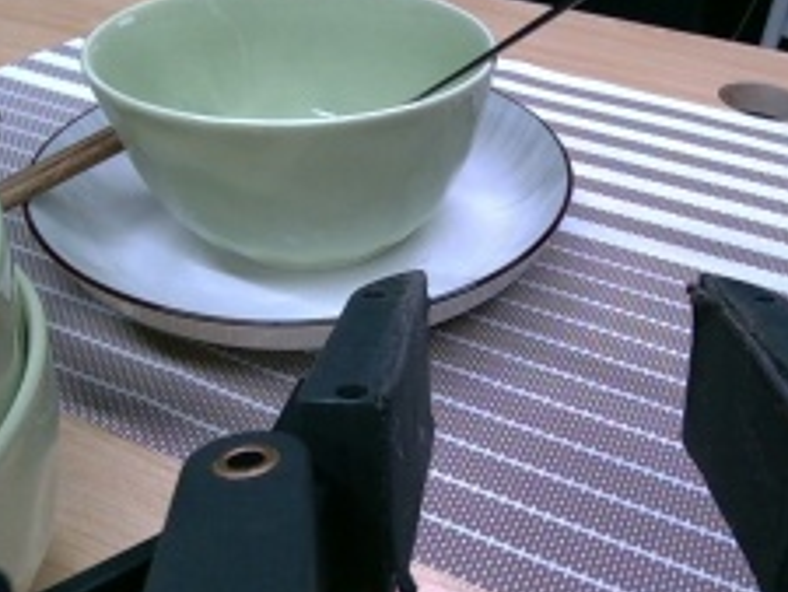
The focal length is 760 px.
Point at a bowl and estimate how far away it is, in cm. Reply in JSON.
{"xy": [260, 75], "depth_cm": 28.1}
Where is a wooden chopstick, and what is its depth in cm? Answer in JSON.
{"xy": [19, 187], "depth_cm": 22.9}
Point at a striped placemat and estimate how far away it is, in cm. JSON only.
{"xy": [569, 513], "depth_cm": 19.4}
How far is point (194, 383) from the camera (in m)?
0.219
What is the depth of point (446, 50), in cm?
26.3
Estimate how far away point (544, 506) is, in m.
0.195
